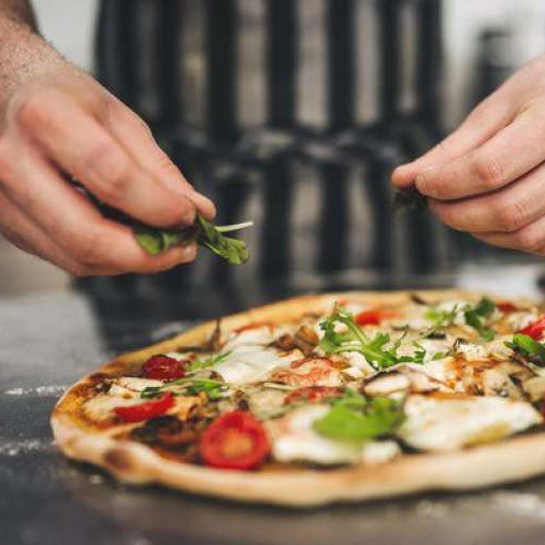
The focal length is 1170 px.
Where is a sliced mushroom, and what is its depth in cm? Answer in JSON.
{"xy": [387, 384], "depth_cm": 53.8}
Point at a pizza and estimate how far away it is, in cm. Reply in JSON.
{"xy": [379, 398], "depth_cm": 52.0}
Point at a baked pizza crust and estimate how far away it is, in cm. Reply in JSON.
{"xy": [395, 473], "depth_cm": 46.0}
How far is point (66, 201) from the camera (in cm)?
49.9
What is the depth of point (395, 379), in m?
0.539
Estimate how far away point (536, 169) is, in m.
0.588
